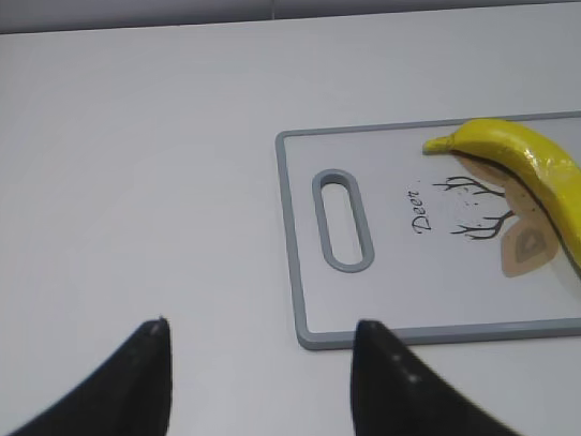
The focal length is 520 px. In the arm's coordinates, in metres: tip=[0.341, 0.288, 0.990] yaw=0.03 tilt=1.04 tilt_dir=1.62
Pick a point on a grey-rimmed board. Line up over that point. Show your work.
Grey-rimmed board: at (459, 300)
Going straight down, the gripper lands: below the picture
Offset right in the picture ≈ 0.141 m
Offset up in the picture ≈ 0.152 m
Picture right, in the arm's axes = (cos(yaw), sin(yaw)) = (cos(0.03), sin(0.03)) = (1.000, 0.030)
Picture up, in the arm's axes = (-sin(yaw), cos(yaw)) = (-0.030, 1.000)
Move = offset right · picture right + offset up · picture up = 0.141 · (1.000, 0.030) + 0.152 · (-0.030, 1.000) = (0.136, 0.156) m
New position = tip + move = (0.341, 0.288) + (0.136, 0.156) = (0.477, 0.444) m
Distance to move = √(0.136² + 0.156²) = 0.207 m
Lined up before moving (within 0.02 m)? 0.207 ≥ 0.02, so no
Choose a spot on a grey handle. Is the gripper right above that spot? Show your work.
Grey handle: at (326, 177)
Going straight down, the gripper lands: below the picture
Offset right in the picture ≈ 0.055 m
Offset up in the picture ≈ 0.283 m
Picture right, in the arm's axes = (cos(yaw), sin(yaw)) = (cos(0.03), sin(0.03)) = (1.000, 0.030)
Picture up, in the arm's axes = (-sin(yaw), cos(yaw)) = (-0.030, 1.000)
Move = offset right · picture right + offset up · picture up = 0.055 · (1.000, 0.030) + 0.283 · (-0.030, 1.000) = (0.047, 0.285) m
New position = tip + move = (0.341, 0.288) + (0.047, 0.285) = (0.388, 0.573) m
Distance to move = √(0.047² + 0.285²) = 0.289 m
Lined up (within 0.02 m)? 0.289 ≥ 0.02, so no
